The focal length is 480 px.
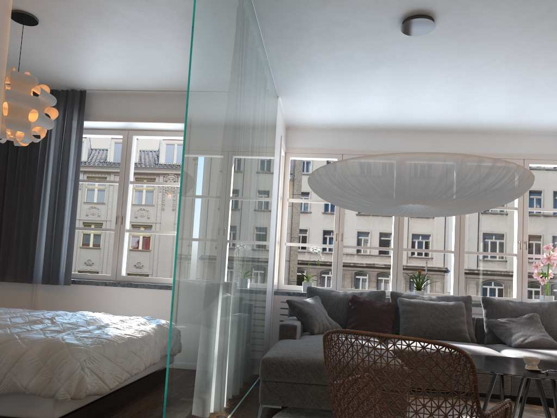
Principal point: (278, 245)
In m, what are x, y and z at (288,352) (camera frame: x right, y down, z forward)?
(0.07, 0.73, 3.29)

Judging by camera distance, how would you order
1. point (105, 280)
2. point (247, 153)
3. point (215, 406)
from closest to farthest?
point (215, 406) → point (247, 153) → point (105, 280)

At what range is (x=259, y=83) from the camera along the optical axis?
3706 mm

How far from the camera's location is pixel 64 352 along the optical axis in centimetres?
241

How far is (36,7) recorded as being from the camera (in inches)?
138

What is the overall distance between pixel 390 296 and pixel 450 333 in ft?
2.30

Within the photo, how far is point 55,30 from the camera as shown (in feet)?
12.5

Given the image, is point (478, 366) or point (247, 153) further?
point (247, 153)

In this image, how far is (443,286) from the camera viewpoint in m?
55.5

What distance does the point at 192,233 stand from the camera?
2122 millimetres

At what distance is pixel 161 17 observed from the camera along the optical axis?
3530 millimetres

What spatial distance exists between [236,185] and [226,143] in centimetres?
40

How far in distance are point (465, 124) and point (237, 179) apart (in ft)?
11.3

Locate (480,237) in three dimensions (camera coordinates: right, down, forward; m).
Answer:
(21.89, -0.89, 52.25)

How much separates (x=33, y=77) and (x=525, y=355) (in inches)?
173

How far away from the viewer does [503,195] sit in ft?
9.60

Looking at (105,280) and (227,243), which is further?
(105,280)

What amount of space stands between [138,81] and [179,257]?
3.36 meters

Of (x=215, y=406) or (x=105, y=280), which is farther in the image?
(x=105, y=280)

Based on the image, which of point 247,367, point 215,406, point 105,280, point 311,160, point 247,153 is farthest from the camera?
point 311,160

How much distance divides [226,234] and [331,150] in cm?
327

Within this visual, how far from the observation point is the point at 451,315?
15.3ft

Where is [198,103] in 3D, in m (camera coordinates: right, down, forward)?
(-0.35, -0.63, 2.13)
